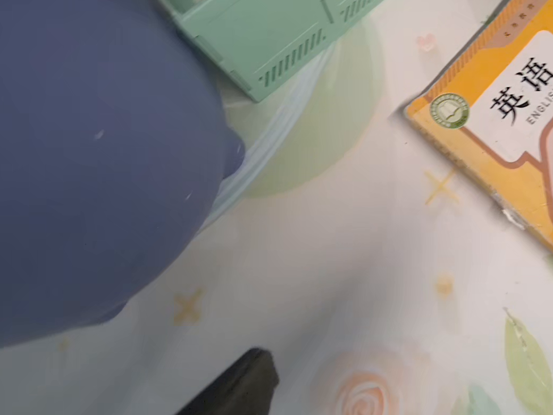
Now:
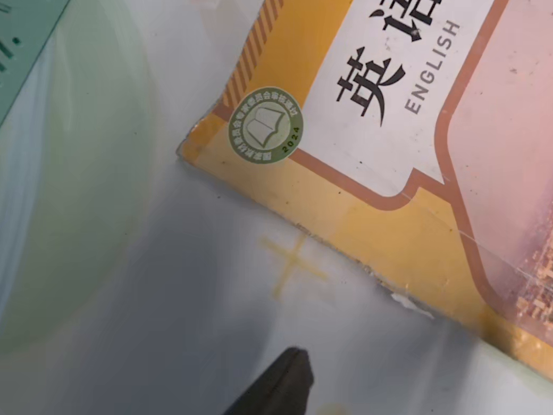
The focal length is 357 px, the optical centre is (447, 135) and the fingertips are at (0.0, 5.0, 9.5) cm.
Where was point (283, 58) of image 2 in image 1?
[465, 81]
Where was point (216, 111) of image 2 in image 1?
[425, 97]
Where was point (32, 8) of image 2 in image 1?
[338, 25]
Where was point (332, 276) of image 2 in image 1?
[462, 201]
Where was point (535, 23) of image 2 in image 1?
out of view
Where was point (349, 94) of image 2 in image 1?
[497, 107]
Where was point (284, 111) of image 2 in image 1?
[459, 106]
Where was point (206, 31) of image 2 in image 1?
[420, 60]
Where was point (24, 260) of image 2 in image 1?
[283, 147]
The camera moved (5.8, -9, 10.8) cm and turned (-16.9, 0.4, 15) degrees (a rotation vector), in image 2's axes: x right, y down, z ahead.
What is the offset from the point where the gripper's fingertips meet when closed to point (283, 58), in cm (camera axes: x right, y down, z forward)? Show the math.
Same point in image 1: (465, 81)
Lens distortion: small
Corrected for the turn = (465, 81) rotated by (16.9, -0.4, -15) degrees = (433, -37)
Disparity in x = 433 - 283 = 150 px
Pixels from centre = 433 - 447 = -14 px
Depth = (focal length * move right - pixels from centre * move ahead) / disparity = (357 * 5.8 - (-14) * 10.8) / 150 = (2070.6 - (-151.2)) / 150 = 2221.8 / 150 = 14.8 cm
Right of the camera ~ -6.8 cm
Down from the camera ~ -3.0 cm
From the fingertips = (right, down, depth) - fingertips = (-6.8, -3.0, 14.8) - (0.0, 5.0, 9.5) = (-6.8, -8.0, 5.3) cm
Would closing now pinch that exact spot? no
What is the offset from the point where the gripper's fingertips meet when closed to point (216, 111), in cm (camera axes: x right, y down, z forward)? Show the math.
Same point in image 1: (425, 97)
Lens distortion: small
Corrected for the turn = (425, 97) rotated by (16.9, -0.4, -15) degrees = (396, -7)
Disparity in x = 396 - 216 = 180 px
Pixels from centre = 396 - 447 = -51 px
Depth = (focal length * move right - pixels from centre * move ahead) / disparity = (357 * 5.8 - (-51) * 10.8) / 180 = (2070.6 - (-550.8)) / 180 = 2621.4 / 180 = 14.6 cm
Right of the camera = (x - centre x) * depth / focal length = (216 - 447) * 14.6 / 357 = -9.4 cm
Down from the camera = (y - centre y) * depth / focal length = (111 - 135) * 14.6 / 357 = -1.0 cm
From the fingertips = (right, down, depth) - fingertips = (-9.4, -1.0, 14.6) - (0.0, 5.0, 9.5) = (-9.4, -6.0, 5.1) cm
Would closing now pinch that exact spot? no
